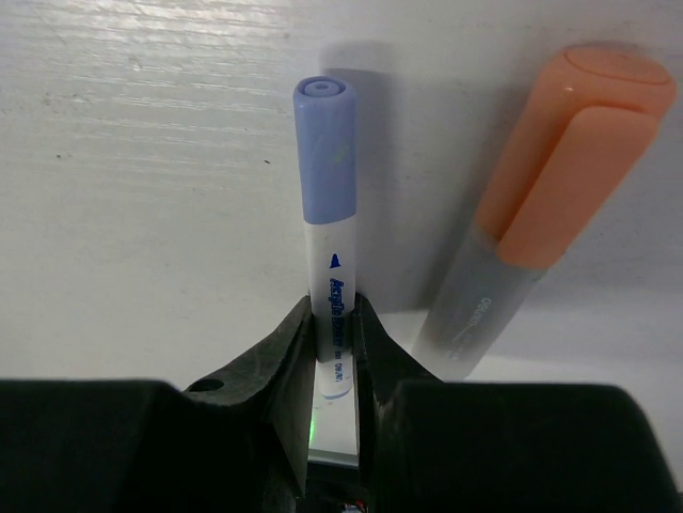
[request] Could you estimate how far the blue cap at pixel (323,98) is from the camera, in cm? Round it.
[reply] 8 cm
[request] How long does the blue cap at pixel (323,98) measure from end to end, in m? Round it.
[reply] 0.03 m
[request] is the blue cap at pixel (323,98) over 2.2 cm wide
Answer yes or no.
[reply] No
